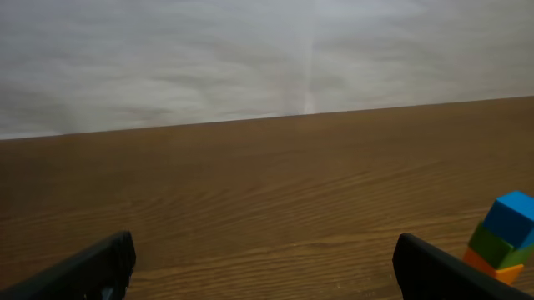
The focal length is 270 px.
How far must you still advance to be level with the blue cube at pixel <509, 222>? 4.1 inches.
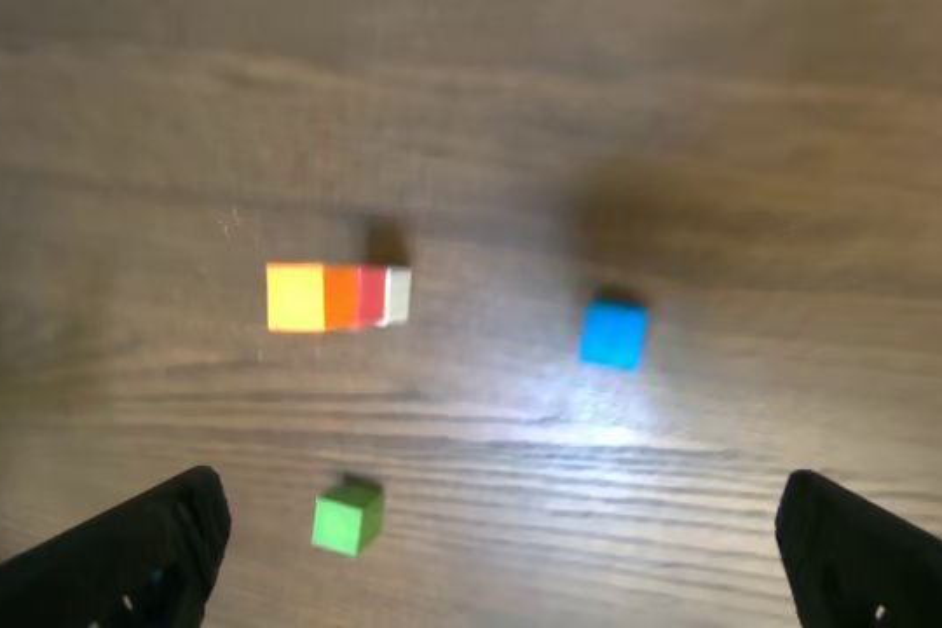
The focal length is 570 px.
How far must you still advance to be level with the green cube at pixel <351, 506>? 5.3 inches.
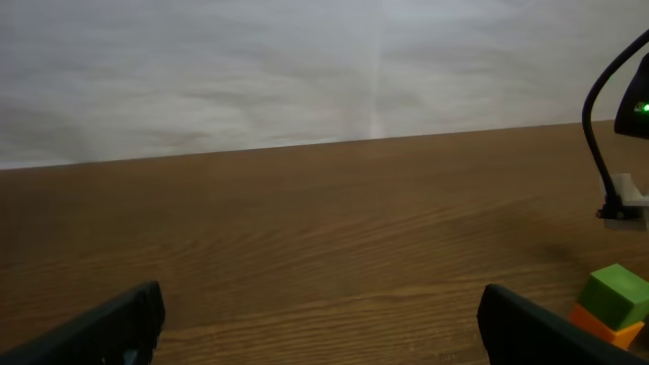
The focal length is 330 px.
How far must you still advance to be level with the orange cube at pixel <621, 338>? 3.7 inches.
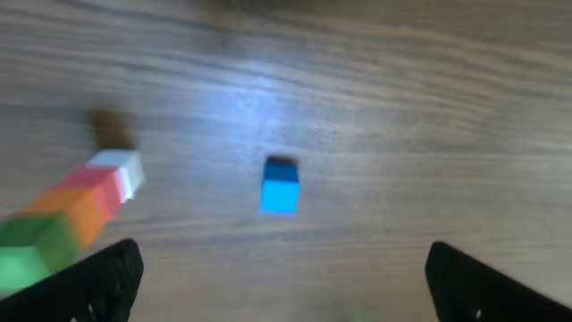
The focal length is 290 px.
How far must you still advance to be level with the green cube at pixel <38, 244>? 0.9 inches.
